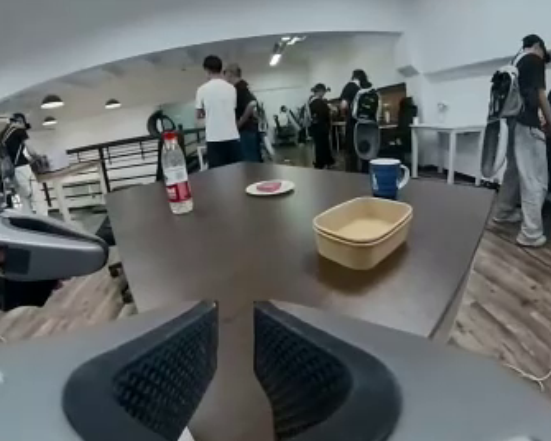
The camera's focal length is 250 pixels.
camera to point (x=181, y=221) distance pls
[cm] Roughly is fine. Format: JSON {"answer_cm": 62}
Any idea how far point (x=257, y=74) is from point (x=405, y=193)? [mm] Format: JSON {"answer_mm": 5664}
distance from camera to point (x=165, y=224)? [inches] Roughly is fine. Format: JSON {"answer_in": 24}
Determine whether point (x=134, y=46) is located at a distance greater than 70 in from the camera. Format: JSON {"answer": true}
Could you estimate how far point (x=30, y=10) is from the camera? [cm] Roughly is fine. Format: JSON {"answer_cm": 162}
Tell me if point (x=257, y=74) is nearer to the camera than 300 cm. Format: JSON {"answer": false}
